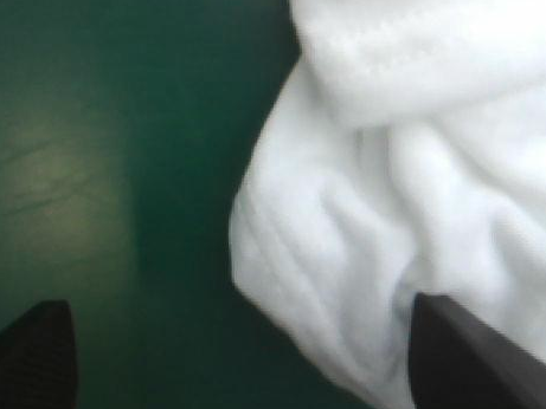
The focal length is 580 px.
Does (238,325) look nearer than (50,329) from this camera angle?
No

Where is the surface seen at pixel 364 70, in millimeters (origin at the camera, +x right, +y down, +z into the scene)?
(16, -24, 104)

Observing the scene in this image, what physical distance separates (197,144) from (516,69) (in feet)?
0.217

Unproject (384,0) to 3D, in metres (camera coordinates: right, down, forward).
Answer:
(0.019, -0.036, 0.102)

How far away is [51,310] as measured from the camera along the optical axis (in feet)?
0.354

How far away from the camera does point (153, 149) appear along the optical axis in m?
0.133

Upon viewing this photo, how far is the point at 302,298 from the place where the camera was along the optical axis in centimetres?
12.4

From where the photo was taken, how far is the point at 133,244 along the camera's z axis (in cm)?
13.9

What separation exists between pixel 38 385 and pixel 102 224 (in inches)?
1.83

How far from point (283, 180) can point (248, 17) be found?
0.119ft

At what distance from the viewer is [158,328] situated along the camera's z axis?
0.144 metres

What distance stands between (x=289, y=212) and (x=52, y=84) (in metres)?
0.061

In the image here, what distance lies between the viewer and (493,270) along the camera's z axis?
0.121 m

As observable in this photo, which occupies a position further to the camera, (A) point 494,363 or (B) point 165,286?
(B) point 165,286

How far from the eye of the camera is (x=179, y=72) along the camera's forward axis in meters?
0.128

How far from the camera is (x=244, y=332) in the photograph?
0.471 feet

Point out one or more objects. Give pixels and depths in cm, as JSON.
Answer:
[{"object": "T-shirt", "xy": [431, 167], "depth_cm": 11.6}]
